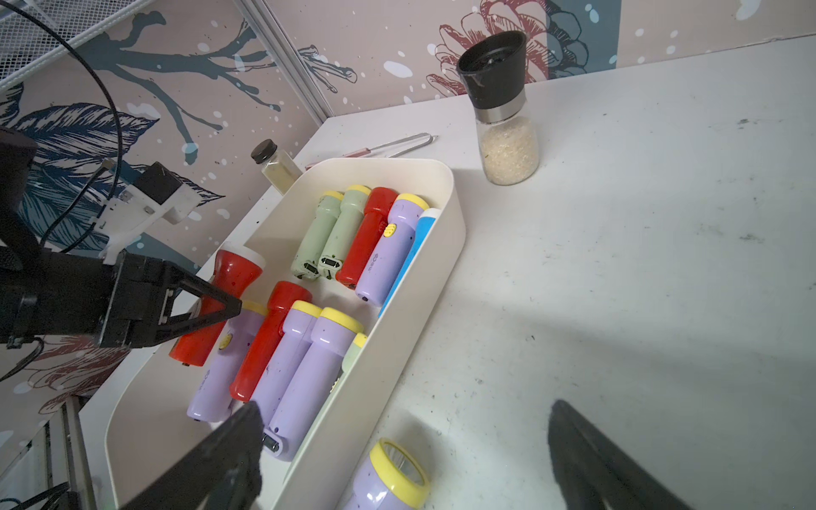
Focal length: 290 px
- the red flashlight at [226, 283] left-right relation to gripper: left
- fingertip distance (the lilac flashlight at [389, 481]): 12 cm
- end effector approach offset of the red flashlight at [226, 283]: 18 cm
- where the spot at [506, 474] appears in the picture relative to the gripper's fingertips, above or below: below
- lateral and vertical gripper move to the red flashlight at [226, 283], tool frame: left 19 cm, down 7 cm
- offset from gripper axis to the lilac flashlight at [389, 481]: left 1 cm, down 11 cm
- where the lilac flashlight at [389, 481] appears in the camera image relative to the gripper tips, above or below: below
